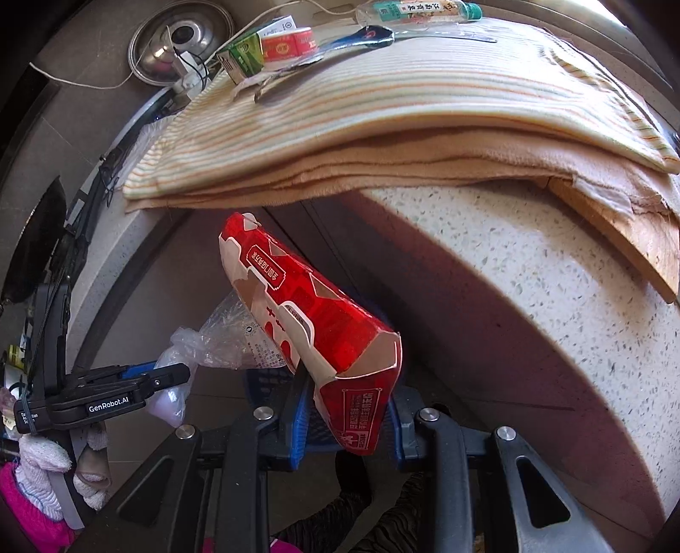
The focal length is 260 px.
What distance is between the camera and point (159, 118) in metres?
0.374

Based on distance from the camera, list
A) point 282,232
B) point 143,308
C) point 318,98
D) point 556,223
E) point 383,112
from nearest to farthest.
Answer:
point 556,223 < point 383,112 < point 318,98 < point 143,308 < point 282,232

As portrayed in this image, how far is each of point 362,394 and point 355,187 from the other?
99 millimetres

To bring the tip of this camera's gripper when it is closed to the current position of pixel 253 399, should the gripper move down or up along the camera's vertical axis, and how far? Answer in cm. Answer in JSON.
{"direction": "down", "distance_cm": 12.7}

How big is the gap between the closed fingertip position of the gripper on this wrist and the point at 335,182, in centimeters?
9.8

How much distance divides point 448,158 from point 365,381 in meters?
0.108

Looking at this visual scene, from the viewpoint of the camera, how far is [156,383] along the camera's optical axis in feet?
0.540

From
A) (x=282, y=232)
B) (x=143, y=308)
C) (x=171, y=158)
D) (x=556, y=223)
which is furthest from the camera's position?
(x=282, y=232)

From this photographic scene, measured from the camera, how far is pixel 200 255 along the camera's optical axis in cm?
33.7

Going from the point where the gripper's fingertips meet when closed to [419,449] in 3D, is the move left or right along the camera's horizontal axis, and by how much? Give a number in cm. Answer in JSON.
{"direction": "right", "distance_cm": 2.1}

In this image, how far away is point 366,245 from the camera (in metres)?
0.310

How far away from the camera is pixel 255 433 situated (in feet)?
0.217

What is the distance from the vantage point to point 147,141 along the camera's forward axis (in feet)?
1.096

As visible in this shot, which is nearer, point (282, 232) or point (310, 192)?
point (310, 192)

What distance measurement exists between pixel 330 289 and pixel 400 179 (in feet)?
0.230

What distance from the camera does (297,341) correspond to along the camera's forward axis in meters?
0.095

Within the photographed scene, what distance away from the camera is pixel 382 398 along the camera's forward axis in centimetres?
8.2

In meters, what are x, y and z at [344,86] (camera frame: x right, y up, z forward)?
(0.001, 0.139, 0.134)

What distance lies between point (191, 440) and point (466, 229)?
130 millimetres

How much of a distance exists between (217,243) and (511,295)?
366mm

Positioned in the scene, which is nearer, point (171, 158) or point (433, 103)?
point (433, 103)

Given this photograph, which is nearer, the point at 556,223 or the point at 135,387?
the point at 556,223

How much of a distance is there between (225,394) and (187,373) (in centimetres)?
53.0

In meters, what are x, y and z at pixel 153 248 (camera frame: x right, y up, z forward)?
(-0.244, 0.061, 0.270)

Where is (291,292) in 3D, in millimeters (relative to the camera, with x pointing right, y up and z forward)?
(-20, 1, 103)

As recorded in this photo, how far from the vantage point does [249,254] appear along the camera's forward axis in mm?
129

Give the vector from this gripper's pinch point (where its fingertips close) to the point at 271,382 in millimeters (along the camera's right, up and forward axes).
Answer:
(-126, -116, 303)
